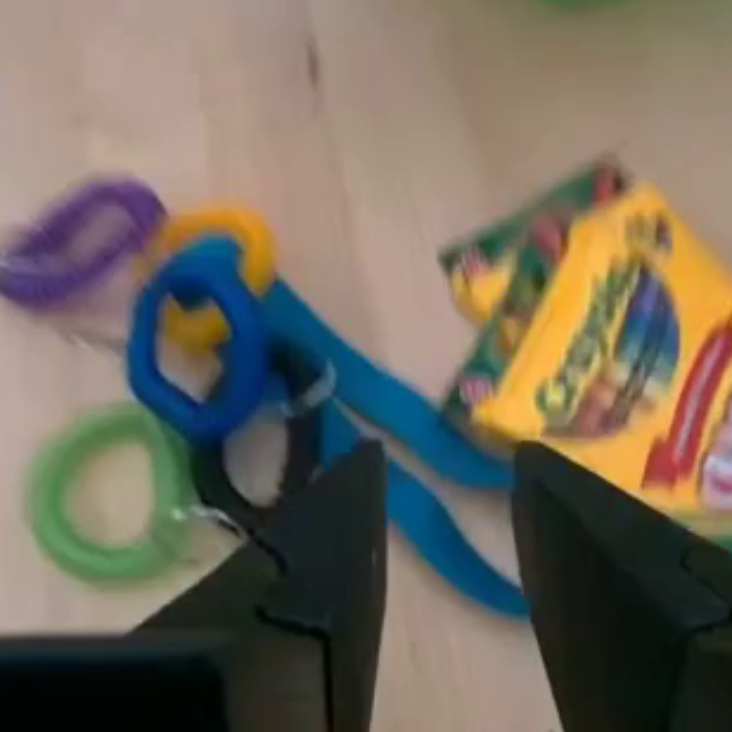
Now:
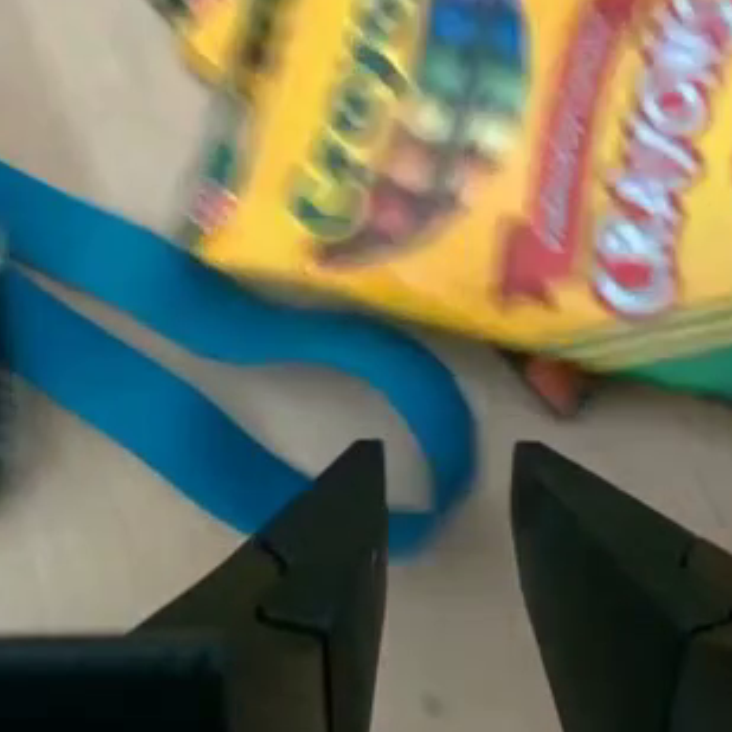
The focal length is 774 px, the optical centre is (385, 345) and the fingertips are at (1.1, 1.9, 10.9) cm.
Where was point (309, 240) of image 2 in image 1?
[539, 421]
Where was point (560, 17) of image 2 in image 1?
[699, 337]
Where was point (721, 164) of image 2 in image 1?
out of view
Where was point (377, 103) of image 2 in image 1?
[591, 356]
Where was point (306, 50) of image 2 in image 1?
[553, 318]
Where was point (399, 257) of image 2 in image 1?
[589, 443]
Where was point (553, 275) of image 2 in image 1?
[675, 475]
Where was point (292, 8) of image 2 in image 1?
[546, 292]
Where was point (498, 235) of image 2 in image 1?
[647, 445]
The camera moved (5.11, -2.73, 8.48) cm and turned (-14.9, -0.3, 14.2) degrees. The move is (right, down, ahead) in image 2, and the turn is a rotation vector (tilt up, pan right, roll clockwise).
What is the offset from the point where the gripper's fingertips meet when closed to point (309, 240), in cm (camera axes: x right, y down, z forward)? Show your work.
Same point in image 1: (539, 421)
Lens distortion: small
Without the rotation = (539, 421) rotated by (14.9, 0.3, -14.2) degrees = (534, 179)
Parallax in x = 534 - 309 = 225 px
Pixels from centre = 534 - 385 = 149 px
Depth = (focal length * move right - pixels from centre * move ahead) / parallax = (774 * 5.11 - 149 * 8.48) / 225 = (3955.14 - 1263.52) / 225 = 2691.62 / 225 = 12.0 cm
Right of the camera = (x - centre x) * depth / focal length = (309 - 385) * 12.0 / 774 = -1.2 cm
Down from the camera = (y - centre y) * depth / focal length = (240 - 345) * 12.0 / 774 = -1.6 cm
From the fingertips = (right, down, depth) - fingertips = (-1.2, -1.6, 12.0) - (1.1, 1.9, 10.9) = (-2.3, -3.5, 1.1) cm
If I closed now, would that point be between the fingertips? no
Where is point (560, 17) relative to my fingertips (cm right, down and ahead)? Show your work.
Same point in image 1: (699, 337)
Lens distortion: small
Without the rotation = (699, 337) rotated by (14.9, 0.3, -14.2) degrees = (682, 49)
Parallax in x = 682 - 560 = 122 px
Pixels from centre = 682 - 385 = 297 px
Depth = (focal length * move right - pixels from centre * move ahead) / parallax = (774 * 5.11 - 297 * 8.48) / 122 = (3955.14 - 2518.56) / 122 = 1436.58 / 122 = 11.8 cm
Right of the camera = (x - centre x) * depth / focal length = (560 - 385) * 11.8 / 774 = 2.7 cm
Down from the camera = (y - centre y) * depth / focal length = (17 - 345) * 11.8 / 774 = -5.0 cm
From the fingertips = (right, down, depth) - fingertips = (2.7, -5.0, 11.8) - (1.1, 1.9, 10.9) = (1.6, -6.9, 0.9) cm
If I closed now, would that point be between the fingertips? no
